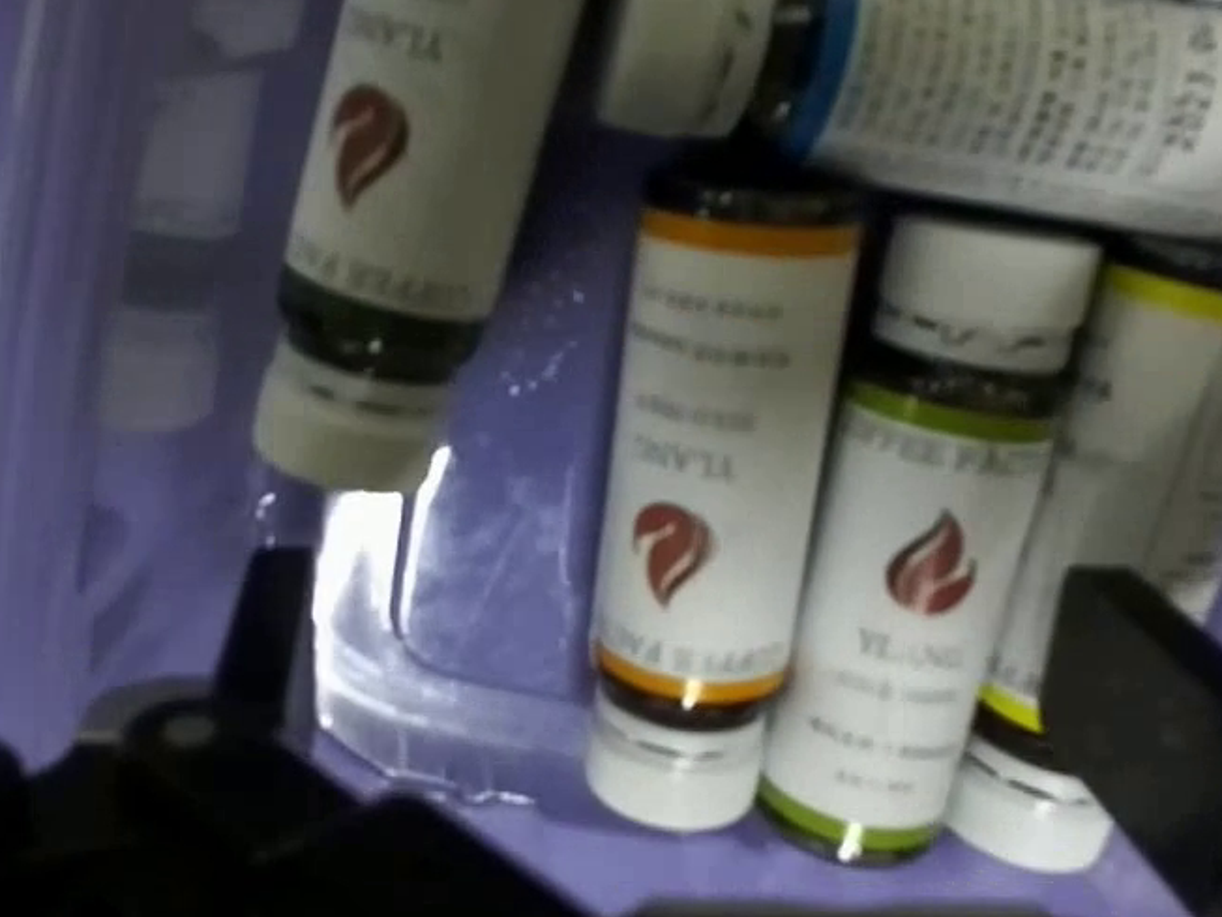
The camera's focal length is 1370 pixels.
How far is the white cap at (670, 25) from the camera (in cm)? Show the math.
Physical size ≈ 1.6 cm
Opposite edges: (611, 11), (766, 49)
Size in the image = √((766 − 611)² + (49 − 11)²) = 160 px
Distance from the camera = focal length × physical size ÷ size in the image = 1370 × 1.6 ÷ 160 = 13.7 cm
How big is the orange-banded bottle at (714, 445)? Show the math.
Physical size ≈ 8.1 cm
Opposite edges: (649, 825), (764, 161)
Size in the image = √((764 − 649)² + (825 − 161)²) = 674 px
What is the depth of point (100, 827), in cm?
11.1
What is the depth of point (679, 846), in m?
0.197
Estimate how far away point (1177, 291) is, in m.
0.149
